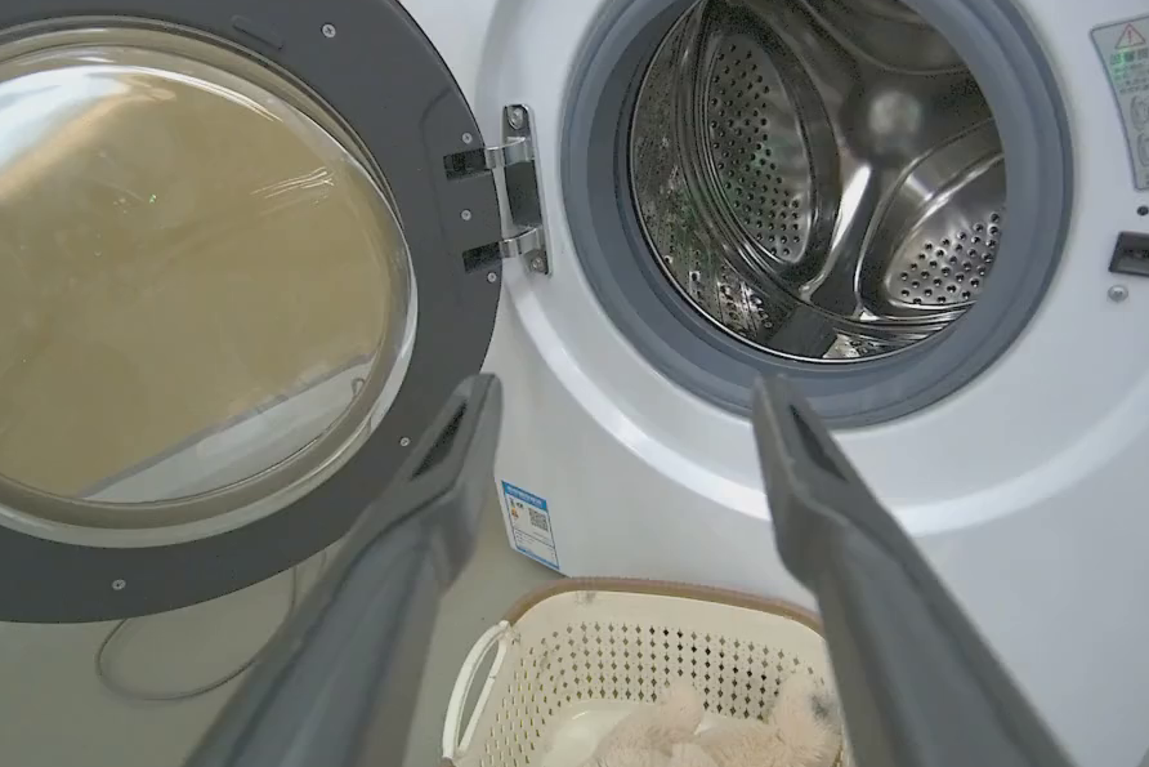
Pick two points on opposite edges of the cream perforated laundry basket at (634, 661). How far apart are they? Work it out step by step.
Real size ≈ 27.6 cm
Opposite edges: (444, 761), (757, 598)
Apparent size = √((757 - 444)² + (761 - 598)²) = 353 px
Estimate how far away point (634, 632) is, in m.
0.586
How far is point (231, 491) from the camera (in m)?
0.428
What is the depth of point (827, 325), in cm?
80.7
